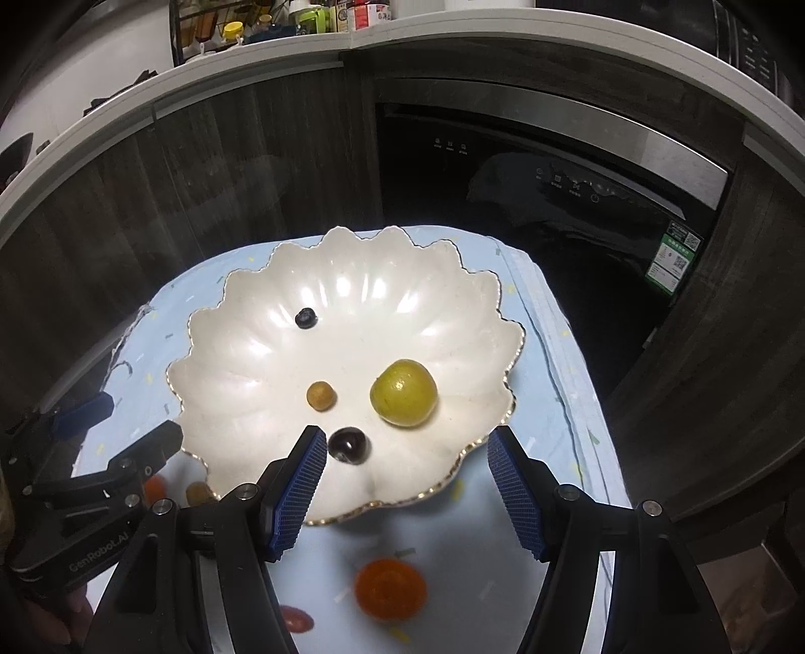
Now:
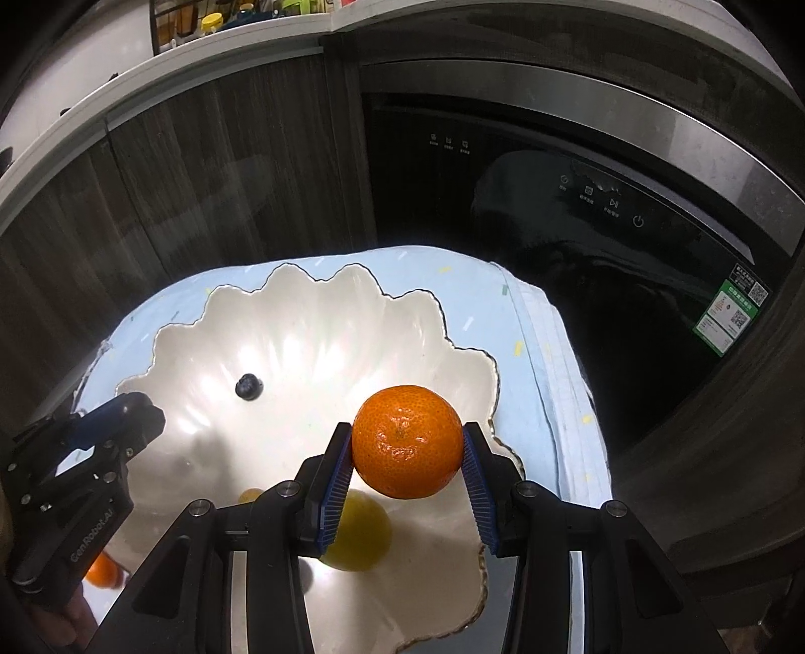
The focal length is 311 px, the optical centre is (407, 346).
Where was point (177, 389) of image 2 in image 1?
[243, 323]
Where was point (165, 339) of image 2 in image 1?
[234, 282]
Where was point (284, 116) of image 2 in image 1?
[309, 116]
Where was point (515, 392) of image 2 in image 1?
[510, 317]
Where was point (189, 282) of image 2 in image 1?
[231, 253]
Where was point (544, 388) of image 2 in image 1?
[532, 313]
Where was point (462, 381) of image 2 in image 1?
[476, 294]
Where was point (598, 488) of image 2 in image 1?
[579, 381]
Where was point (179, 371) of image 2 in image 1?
[245, 306]
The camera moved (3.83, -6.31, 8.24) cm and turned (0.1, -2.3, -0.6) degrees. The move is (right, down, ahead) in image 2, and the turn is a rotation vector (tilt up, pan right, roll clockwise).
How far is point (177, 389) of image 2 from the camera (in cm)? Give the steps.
Match in image 1: (243, 323)
Lens distortion: too large to triangulate
Depth: about 20.7 cm
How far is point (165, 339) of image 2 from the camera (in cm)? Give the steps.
Match in image 1: (234, 282)
Lens distortion: too large to triangulate
Depth: about 20.1 cm
